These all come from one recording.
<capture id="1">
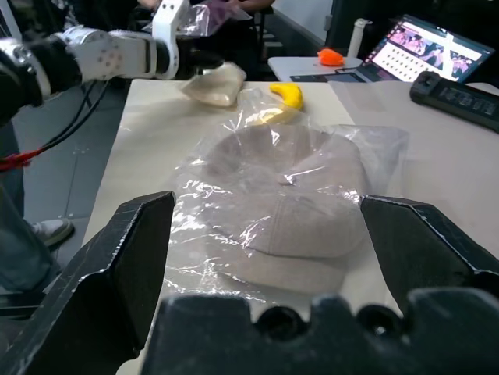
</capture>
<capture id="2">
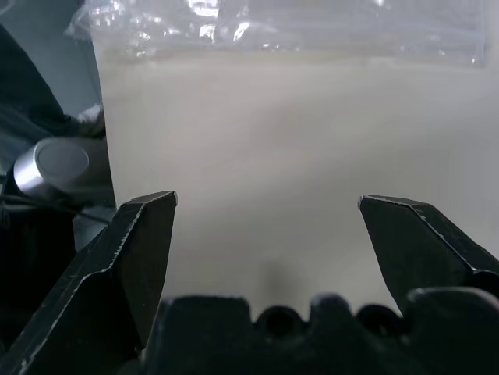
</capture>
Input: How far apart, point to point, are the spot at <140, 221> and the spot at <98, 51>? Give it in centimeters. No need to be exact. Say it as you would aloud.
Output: Twenty-one centimetres.
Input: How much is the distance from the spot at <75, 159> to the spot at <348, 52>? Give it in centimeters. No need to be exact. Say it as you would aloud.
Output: Thirty-four centimetres.
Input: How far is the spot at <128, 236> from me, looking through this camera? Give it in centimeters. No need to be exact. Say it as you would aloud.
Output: Six centimetres.
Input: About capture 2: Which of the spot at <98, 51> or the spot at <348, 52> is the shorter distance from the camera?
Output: The spot at <348, 52>.
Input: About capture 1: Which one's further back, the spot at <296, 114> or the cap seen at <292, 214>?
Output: The spot at <296, 114>.
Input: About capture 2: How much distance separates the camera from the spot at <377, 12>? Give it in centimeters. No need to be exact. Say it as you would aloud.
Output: Twenty centimetres.
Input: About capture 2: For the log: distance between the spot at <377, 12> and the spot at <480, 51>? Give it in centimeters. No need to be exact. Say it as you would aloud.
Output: Seven centimetres.
